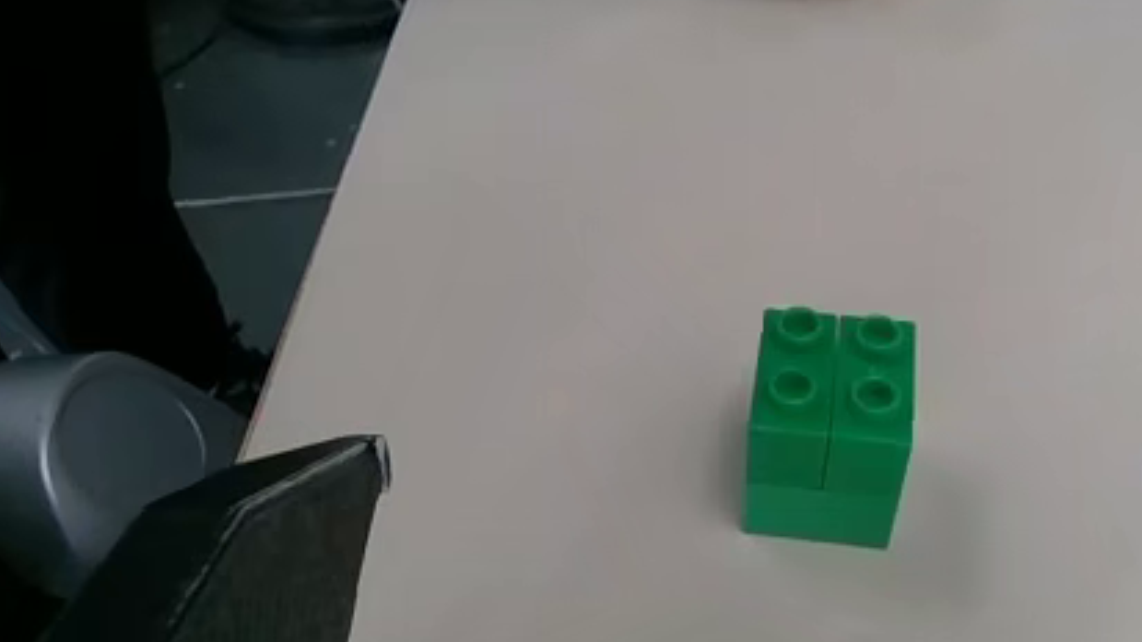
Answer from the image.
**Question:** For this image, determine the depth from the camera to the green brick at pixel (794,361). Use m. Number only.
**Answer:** 0.205

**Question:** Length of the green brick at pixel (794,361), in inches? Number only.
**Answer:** 1.3

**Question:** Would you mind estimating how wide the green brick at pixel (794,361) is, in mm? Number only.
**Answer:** 15

